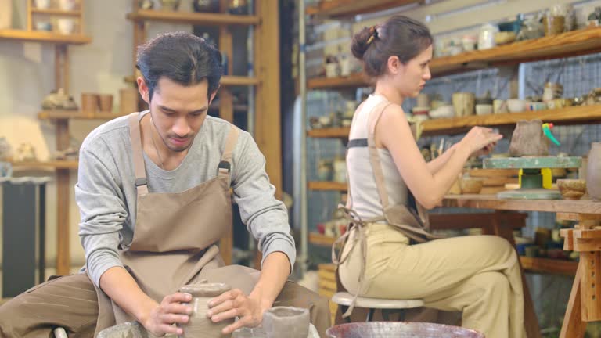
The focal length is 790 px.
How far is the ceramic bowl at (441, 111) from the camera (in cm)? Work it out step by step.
Endpoints: (428, 112), (454, 110)
True size ≈ 13.9 cm
Size in pixels = sqrt((454 - 428)^2 + (112 - 110)^2) = 26 px
Depth = focal length * true size / size in pixels = 790 * 13.9 / 26 = 422.3 cm
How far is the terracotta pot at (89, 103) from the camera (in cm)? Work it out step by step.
Endpoints: (89, 92), (89, 112)
True size ≈ 14.3 cm
Size in pixels = 112 - 92 = 20 px
Depth = focal length * true size / size in pixels = 790 * 14.3 / 20 = 564.9 cm
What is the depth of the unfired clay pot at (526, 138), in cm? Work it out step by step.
Endpoints: (510, 140), (548, 140)
True size ≈ 14.4 cm
Size in pixels = 548 - 510 = 38 px
Depth = focal length * true size / size in pixels = 790 * 14.4 / 38 = 299.4 cm
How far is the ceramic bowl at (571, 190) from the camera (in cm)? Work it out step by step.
Endpoints: (558, 188), (586, 188)
True size ≈ 9.6 cm
Size in pixels = 586 - 558 = 28 px
Depth = focal length * true size / size in pixels = 790 * 9.6 / 28 = 270.9 cm
